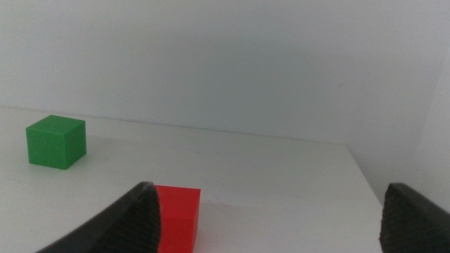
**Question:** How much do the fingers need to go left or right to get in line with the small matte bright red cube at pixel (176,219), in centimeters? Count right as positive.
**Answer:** -7.8

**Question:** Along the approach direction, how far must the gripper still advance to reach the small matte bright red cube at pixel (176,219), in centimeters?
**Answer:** 18.3

